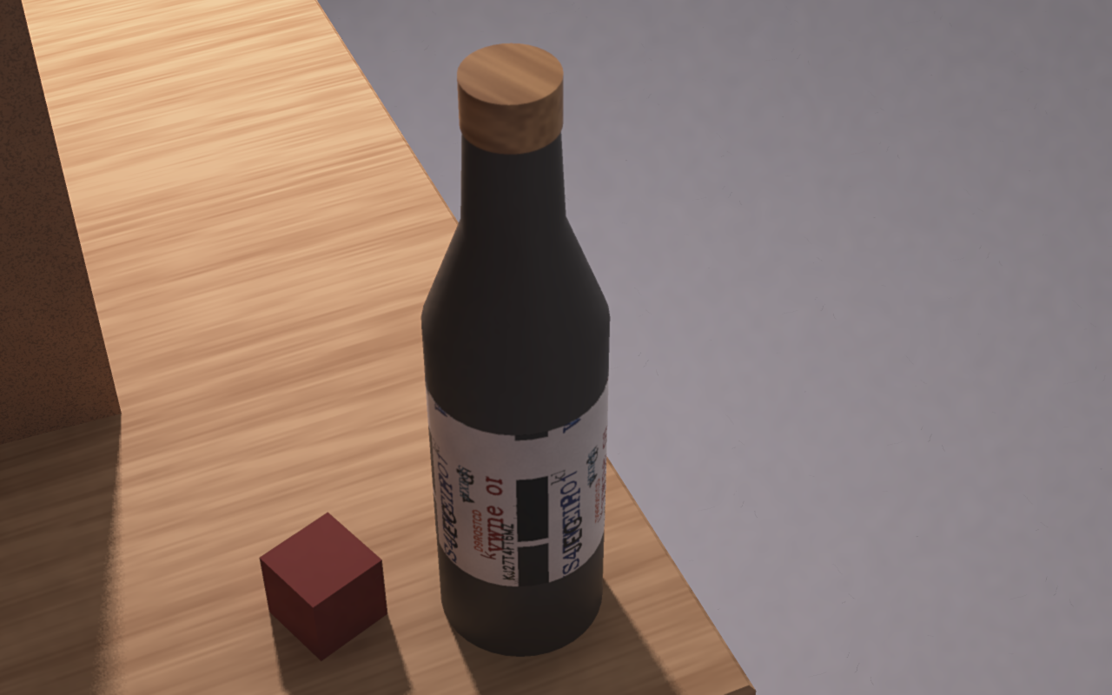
Prompt: In this image, which is closer: the bottle at (x=516, y=373) or the spot at (x=737, y=106)?
Response: The bottle at (x=516, y=373) is closest.

Prompt: Find the distance between the spot at (x=161, y=506) and the camera.
Response: About 27.2 inches from the camera.

Prompt: Say which is nearer to the lens: the spot at (x=50, y=115) or the block at (x=324, y=585).
Response: The block at (x=324, y=585) is in front.

Prompt: Tell me by how much the spot at (x=743, y=207) is farther from the camera than the spot at (x=500, y=294).
Response: 50.8 inches, approximately.

Prompt: How long would a straight line from the bottle at (x=516, y=373) to the spot at (x=737, y=106) be?
Response: Looks like 57.0 inches.

Prompt: Going by depth from the camera, is the spot at (x=389, y=480) the nearer one relative to the spot at (x=440, y=220)? Answer yes or no.
Response: Yes

